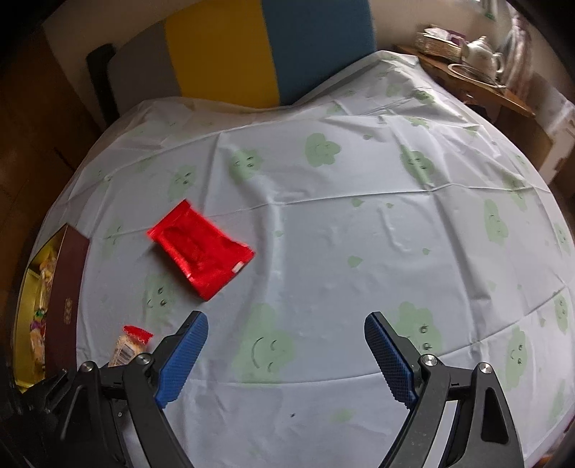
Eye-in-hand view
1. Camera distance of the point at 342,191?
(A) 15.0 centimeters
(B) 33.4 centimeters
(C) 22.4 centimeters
C
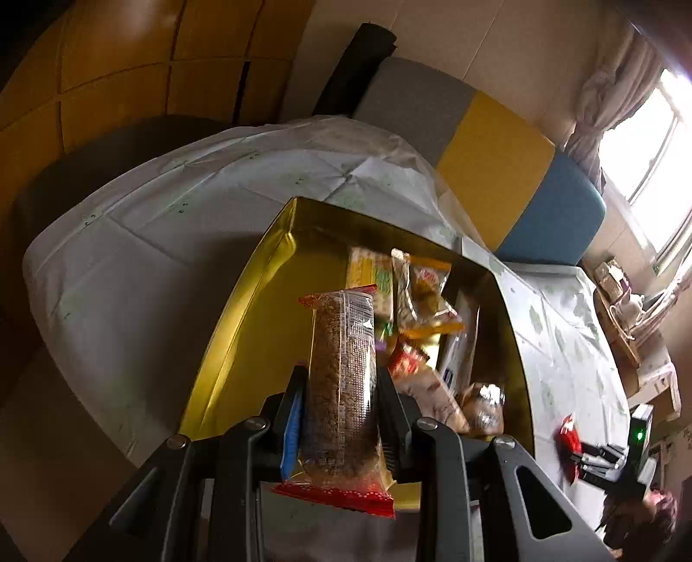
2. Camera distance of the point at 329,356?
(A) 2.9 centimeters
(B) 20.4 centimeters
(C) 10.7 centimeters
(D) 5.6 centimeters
C
